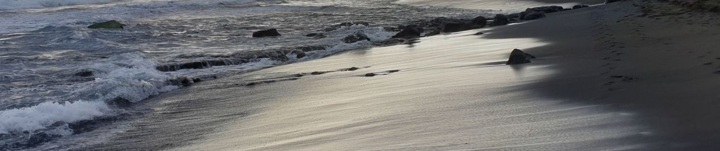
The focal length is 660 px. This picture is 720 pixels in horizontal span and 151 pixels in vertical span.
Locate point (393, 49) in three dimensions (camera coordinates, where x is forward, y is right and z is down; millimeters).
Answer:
(11674, 583, -457)

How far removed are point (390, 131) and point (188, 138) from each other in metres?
1.86

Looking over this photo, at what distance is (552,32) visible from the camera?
11644 mm

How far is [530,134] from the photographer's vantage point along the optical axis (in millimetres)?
4108

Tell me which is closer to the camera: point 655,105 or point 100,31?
point 655,105

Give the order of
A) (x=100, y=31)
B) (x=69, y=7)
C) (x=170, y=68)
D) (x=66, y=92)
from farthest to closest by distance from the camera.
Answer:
(x=69, y=7) → (x=100, y=31) → (x=170, y=68) → (x=66, y=92)

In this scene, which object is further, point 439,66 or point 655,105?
point 439,66

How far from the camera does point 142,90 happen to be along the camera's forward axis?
8410 mm

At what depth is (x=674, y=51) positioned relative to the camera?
7151 mm

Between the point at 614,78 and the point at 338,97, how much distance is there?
2597mm

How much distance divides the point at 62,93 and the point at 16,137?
252 cm

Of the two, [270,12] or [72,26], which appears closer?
[72,26]

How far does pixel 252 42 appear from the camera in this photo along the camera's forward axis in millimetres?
15376

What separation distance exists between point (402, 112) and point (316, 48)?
7.73 metres

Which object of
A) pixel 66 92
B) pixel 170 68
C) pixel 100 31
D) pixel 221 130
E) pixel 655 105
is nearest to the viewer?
pixel 655 105

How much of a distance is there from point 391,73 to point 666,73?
3247 mm

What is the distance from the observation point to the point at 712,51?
6676mm

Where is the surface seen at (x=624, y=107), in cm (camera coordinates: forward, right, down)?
(479, 188, 23)

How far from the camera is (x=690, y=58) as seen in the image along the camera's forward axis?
6.52 meters

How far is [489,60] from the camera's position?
27.5 ft

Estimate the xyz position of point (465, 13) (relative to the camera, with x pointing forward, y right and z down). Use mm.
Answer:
(21845, 3474, -2047)

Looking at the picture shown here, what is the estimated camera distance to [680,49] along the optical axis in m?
7.22

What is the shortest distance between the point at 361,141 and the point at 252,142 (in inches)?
38.0
